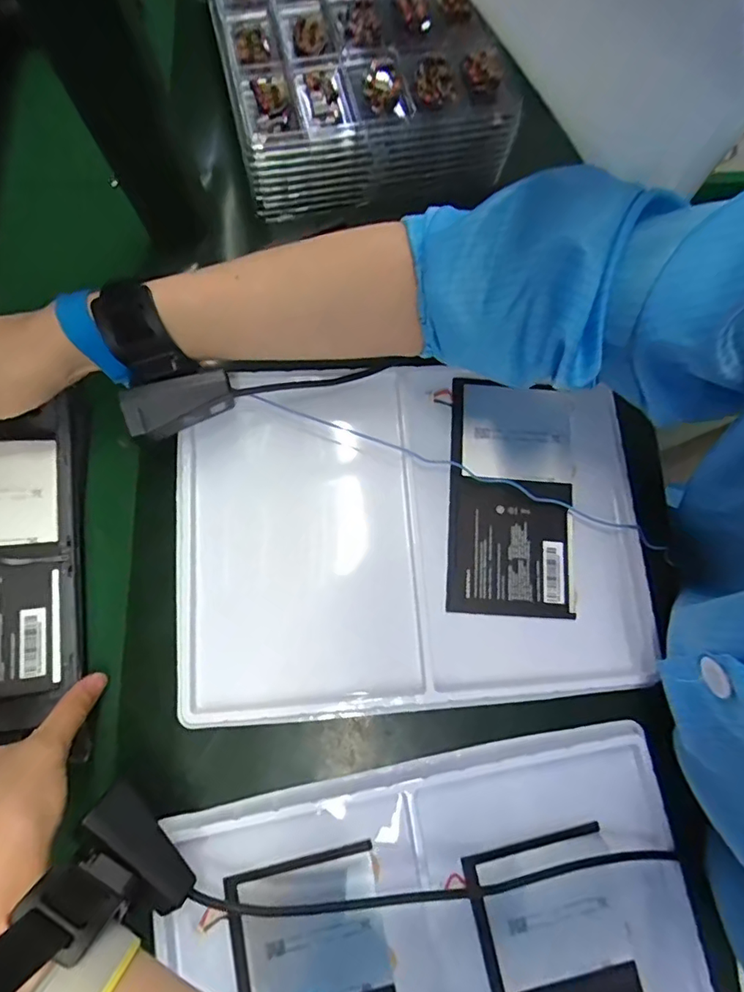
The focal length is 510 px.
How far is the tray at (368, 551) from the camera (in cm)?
34.8
